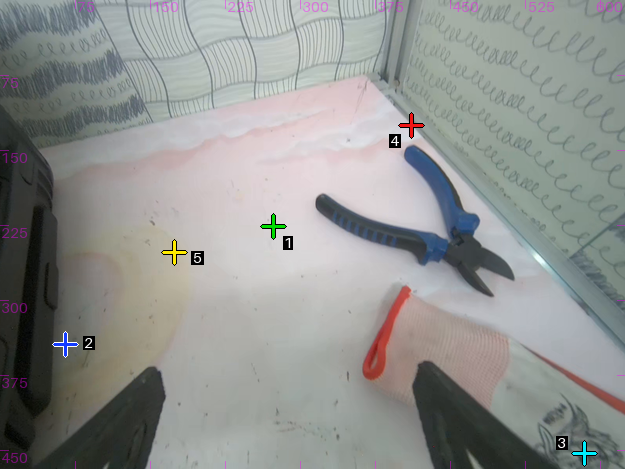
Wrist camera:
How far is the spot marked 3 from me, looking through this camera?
~14.7 centimetres
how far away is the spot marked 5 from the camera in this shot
~23.1 centimetres
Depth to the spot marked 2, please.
~18.2 centimetres
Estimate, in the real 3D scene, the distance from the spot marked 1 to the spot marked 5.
~9.5 centimetres
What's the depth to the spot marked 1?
~24.9 centimetres
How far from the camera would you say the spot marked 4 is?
~34.1 centimetres
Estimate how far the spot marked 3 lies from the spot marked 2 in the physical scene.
~32.5 centimetres
